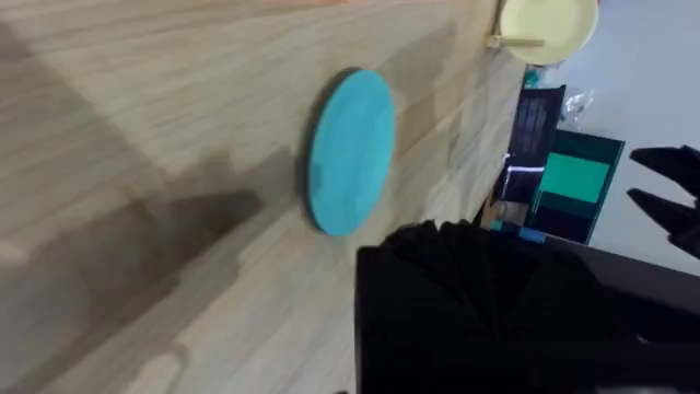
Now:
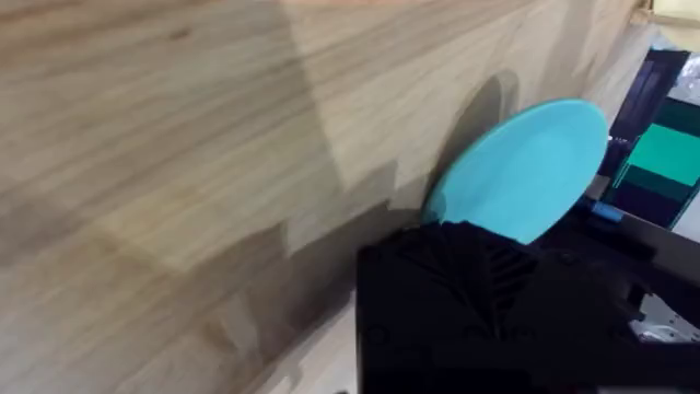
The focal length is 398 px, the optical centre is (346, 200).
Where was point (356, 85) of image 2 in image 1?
[230, 19]
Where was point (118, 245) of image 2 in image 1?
[53, 81]
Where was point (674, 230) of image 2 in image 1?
[590, 244]
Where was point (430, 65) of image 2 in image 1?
[292, 23]
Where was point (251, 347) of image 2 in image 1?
[168, 230]
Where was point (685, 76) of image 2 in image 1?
[569, 111]
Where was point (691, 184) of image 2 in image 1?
[595, 201]
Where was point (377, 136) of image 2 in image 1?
[257, 68]
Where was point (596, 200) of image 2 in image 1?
[521, 226]
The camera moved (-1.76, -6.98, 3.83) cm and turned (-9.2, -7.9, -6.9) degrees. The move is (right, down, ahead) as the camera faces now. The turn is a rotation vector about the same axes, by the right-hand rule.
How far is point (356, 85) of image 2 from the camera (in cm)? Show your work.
In image 1: (230, 19)
Lens distortion: small
With the camera's turn undone = (230, 19) rotated by (9.2, 7.9, 6.9) degrees = (307, -69)
Disparity in y = -69 − 85 = -154 px
Pixels from centre = -69 − 200 = -269 px
Depth = (focal length × move down − pixels from centre × move ahead) / disparity = (398 × (-6.98) − (-269) × 3.83) / (-154) = (-2778.04 − (-1030.27)) / (-154) = -1747.77 / (-154) = 11.3 cm
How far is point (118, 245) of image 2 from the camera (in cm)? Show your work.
In image 1: (53, 81)
Lens distortion: small
With the camera's turn undone = (53, 81) rotated by (9.2, 7.9, 6.9) degrees = (133, -10)
Disparity in y = -10 − 245 = -255 px
Pixels from centre = -10 − 200 = -210 px
Depth = (focal length × move down − pixels from centre × move ahead) / disparity = (398 × (-6.98) − (-210) × 3.83) / (-255) = (-2778.04 − (-804.3)) / (-255) = -1973.74 / (-255) = 7.7 cm
